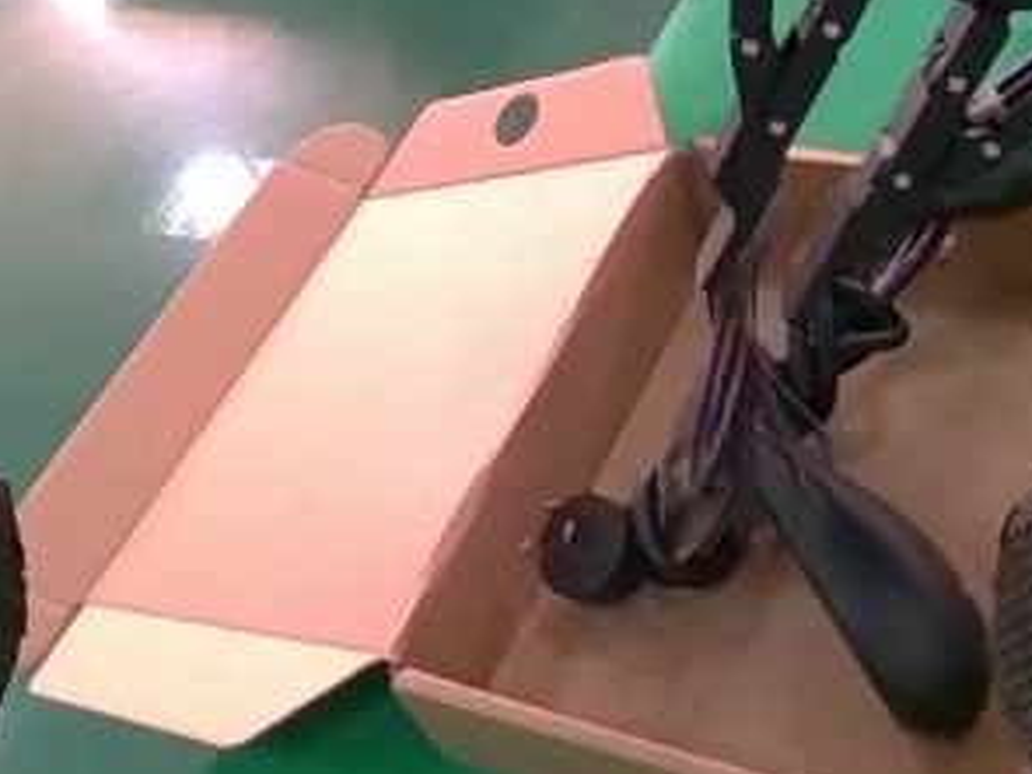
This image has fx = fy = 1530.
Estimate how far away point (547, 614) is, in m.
0.521
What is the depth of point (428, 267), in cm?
62.8
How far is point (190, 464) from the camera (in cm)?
61.6
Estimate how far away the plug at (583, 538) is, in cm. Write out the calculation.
Actual size ≈ 3.7 cm
Edge pixels: (569, 497), (605, 603)
Size in pixels = √((605 − 569)² + (603 − 497)²) = 112 px
Distance = focal length × actual size / size in pixels = 1530 × 3.7 / 112 = 50.5 cm
